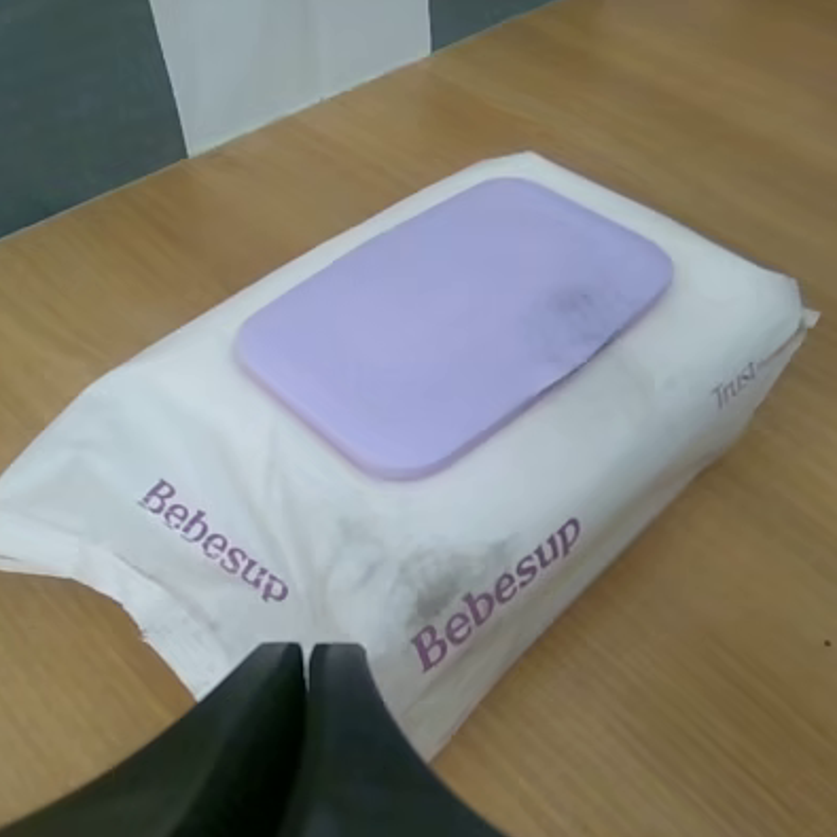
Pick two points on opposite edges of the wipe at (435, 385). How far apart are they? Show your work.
Physical size ≈ 17.9 cm
Edge pixels: (169, 664), (618, 196)
Size in pixels = √((618 − 169)² + (664 − 196)²) = 649 px
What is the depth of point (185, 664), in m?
0.192
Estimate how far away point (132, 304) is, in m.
0.311
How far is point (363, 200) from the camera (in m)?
0.355
